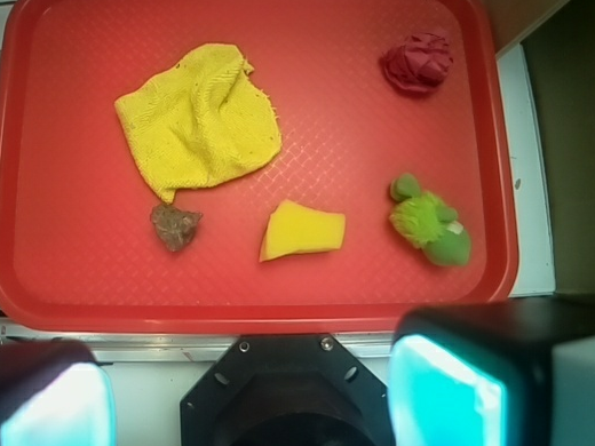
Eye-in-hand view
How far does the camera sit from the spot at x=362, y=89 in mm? 312 millimetres
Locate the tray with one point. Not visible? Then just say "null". x=428, y=221
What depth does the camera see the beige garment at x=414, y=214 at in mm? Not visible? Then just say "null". null
